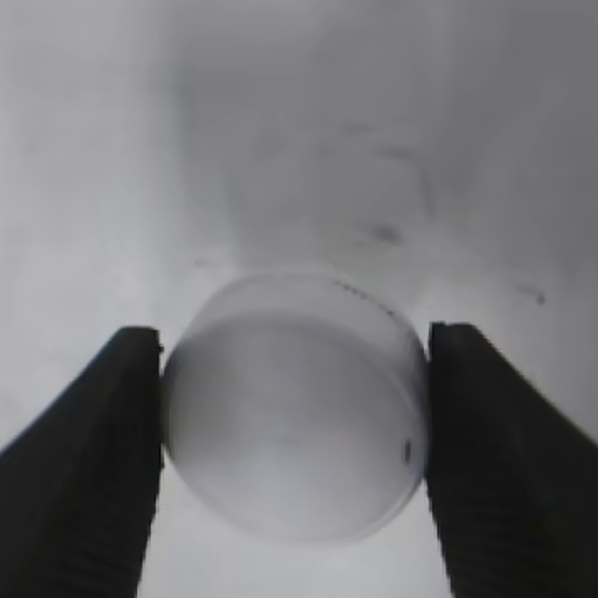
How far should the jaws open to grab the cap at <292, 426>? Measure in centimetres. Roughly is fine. 4 cm wide.
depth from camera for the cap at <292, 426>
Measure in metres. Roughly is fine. 0.11 m, roughly.
